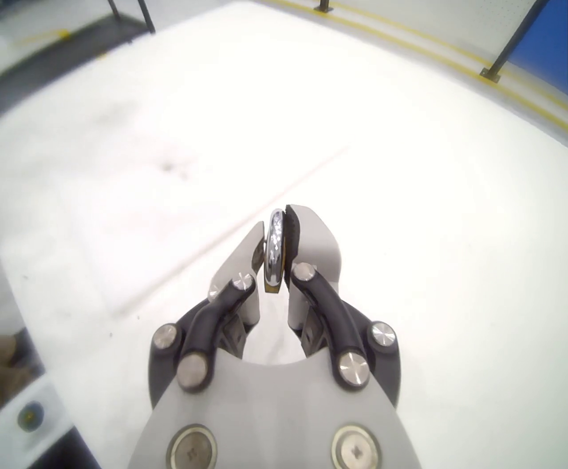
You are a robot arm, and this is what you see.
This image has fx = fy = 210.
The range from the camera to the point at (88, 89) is 31.3 cm.
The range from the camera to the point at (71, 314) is 17.6 cm.
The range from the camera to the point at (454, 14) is 127.2 cm.
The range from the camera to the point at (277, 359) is 16.8 cm.
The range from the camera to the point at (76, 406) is 14.7 cm.
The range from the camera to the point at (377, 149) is 25.4 cm.
